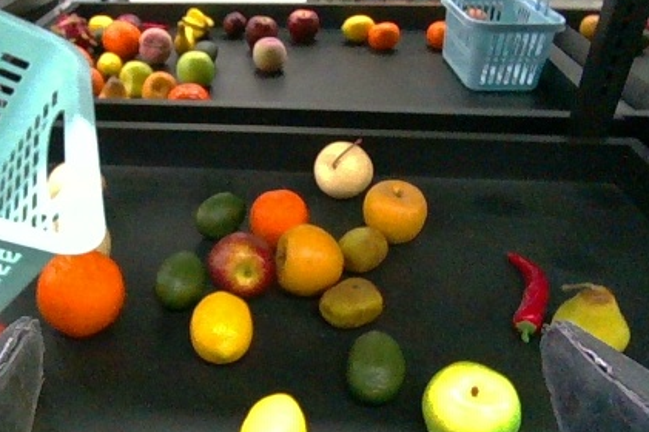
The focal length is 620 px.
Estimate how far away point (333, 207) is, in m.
0.940
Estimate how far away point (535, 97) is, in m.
1.314
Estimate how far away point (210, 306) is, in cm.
67.1
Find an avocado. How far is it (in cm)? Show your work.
Position in the image: (373, 366)
Edge pixels: (375, 330), (375, 405)
Span in pixels = 405 - 330 = 75 px
Actual span ≈ 7.5 cm
Distance = focal length * actual span / span in pixels = 620 * 7.5 / 75 = 62.0 cm
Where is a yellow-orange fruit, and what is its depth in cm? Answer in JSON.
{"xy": [224, 324], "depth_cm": 64.8}
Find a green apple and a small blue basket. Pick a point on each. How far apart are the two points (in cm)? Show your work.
Green apple: pixel (472, 409), depth ≈ 54.0 cm
Small blue basket: pixel (501, 40), depth ≈ 130.1 cm
Offset in the image plane ≈ 63.8 cm
Depth offset = 130.1 - 54.0 = 76.1 cm
Distance = sqrt(offset in the image plane^2 + depth offset^2) = sqrt(63.8^2 + 76.1^2) = 99.3 cm
